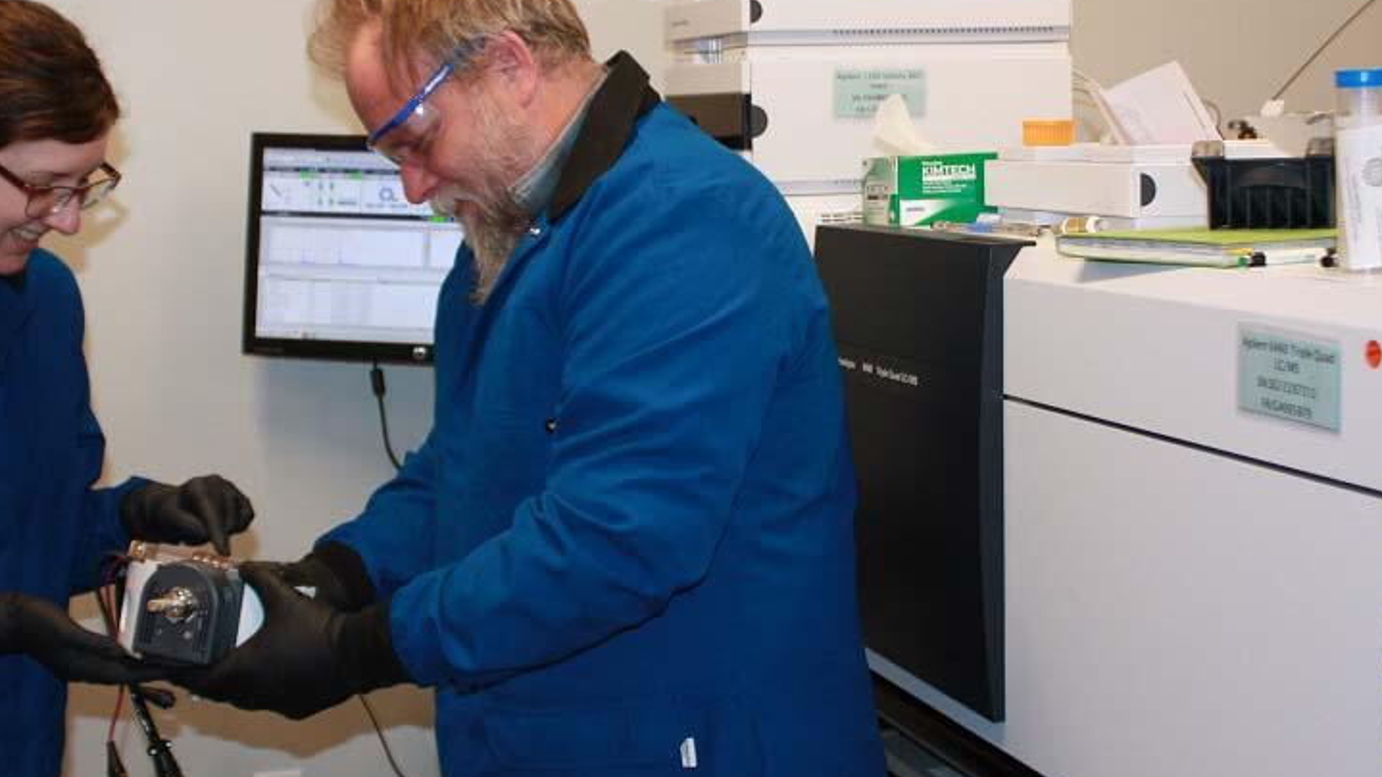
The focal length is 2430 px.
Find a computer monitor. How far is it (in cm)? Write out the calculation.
Position in the image: (339, 252)
Endpoints: (281, 135), (394, 362)
Apparent size = sqrt((394 - 281)**2 + (362 - 135)**2) = 254 px
Real size ~ 38.7 cm
Depth = focal length * real size / apparent size = 2430 * 38.7 / 254 = 370.2 cm
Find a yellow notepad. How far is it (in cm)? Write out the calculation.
Position in the image: (1204, 245)
Endpoints: (1060, 247), (1336, 245)
Apparent size = sqrt((1336 - 1060)**2 + (247 - 245)**2) = 276 px
Real size ~ 25.2 cm
Depth = focal length * real size / apparent size = 2430 * 25.2 / 276 = 221.9 cm
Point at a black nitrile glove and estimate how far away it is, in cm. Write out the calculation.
Position in the image: (298, 652)
Endpoints: (172, 677), (389, 643)
Apparent size = sqrt((389 - 172)**2 + (677 - 643)**2) = 220 px
Real size ~ 22.3 cm
Depth = focal length * real size / apparent size = 2430 * 22.3 / 220 = 246.3 cm
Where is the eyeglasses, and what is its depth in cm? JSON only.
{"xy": [54, 195], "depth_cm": 255.2}
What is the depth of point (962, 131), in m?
3.100
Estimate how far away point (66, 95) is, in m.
2.510
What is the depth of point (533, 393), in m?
2.329
